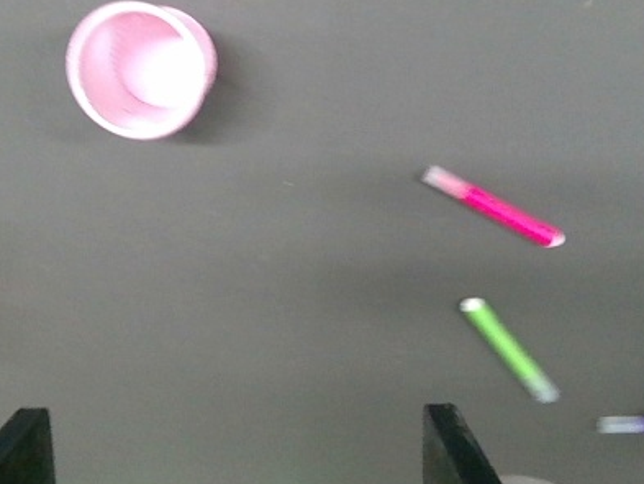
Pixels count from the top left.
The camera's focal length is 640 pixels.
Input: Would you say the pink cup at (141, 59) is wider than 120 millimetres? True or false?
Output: false
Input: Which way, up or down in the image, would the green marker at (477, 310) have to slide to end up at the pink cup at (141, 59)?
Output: up
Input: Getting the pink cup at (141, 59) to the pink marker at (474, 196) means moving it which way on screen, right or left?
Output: right
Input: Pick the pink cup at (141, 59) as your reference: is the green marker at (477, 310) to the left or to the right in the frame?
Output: right
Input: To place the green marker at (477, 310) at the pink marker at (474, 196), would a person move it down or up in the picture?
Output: up
